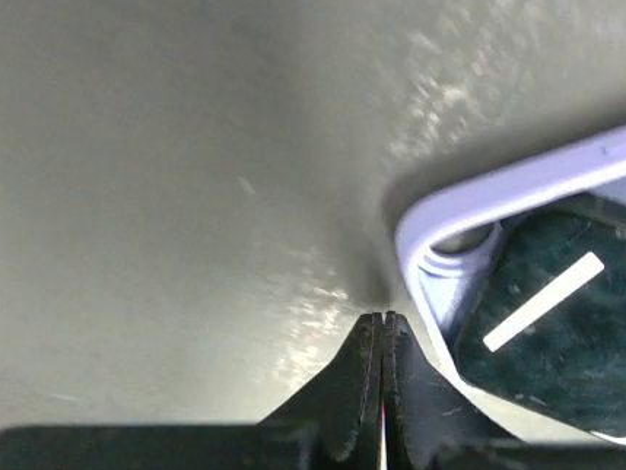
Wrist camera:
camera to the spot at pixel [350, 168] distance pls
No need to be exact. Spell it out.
twelve centimetres
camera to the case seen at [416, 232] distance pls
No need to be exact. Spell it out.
thirteen centimetres
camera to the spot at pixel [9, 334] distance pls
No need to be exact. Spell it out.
fifteen centimetres
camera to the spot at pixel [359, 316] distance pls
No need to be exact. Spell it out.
fifteen centimetres
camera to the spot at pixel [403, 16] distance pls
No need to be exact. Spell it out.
ten centimetres
